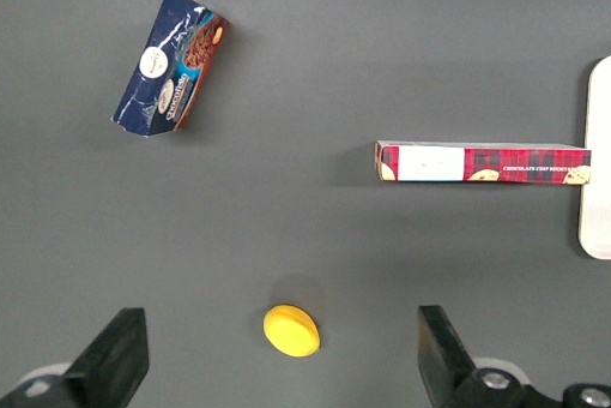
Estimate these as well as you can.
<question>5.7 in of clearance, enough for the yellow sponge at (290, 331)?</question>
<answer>yes</answer>
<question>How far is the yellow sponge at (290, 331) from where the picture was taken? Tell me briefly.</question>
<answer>The yellow sponge at (290, 331) lies at roughly 24.1 in from the camera.</answer>
